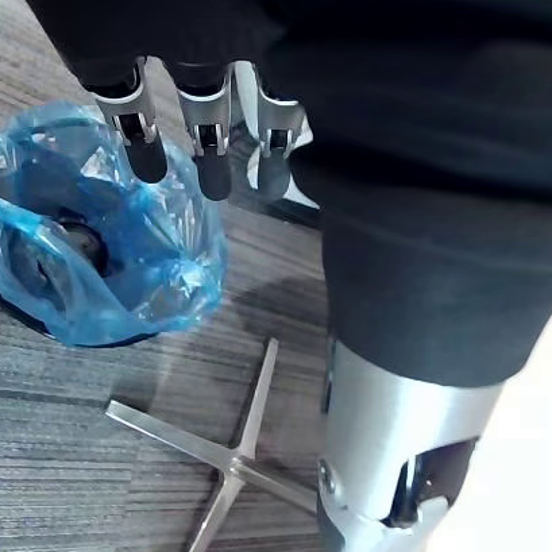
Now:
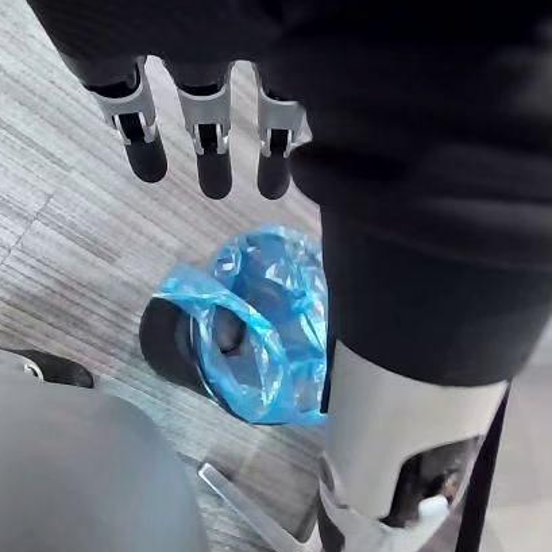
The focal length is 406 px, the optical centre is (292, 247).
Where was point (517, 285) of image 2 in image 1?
on the gripper
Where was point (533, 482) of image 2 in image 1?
hidden
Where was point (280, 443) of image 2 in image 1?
[194, 361]
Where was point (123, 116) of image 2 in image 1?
on the gripper
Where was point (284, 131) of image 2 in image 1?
on the gripper
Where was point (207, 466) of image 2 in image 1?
[113, 403]
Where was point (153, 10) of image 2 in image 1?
on the gripper
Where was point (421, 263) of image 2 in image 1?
on the gripper
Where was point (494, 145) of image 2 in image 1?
on the gripper
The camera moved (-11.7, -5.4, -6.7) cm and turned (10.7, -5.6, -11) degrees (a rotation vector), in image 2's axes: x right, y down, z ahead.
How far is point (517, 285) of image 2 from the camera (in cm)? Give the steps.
Same point in image 1: it moves with the camera, so can't triangulate
Depth by eye ~ 6.3 cm
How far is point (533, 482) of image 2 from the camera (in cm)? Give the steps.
Same point in image 1: hidden, so can't triangulate
Depth by eye ~ 86.6 cm
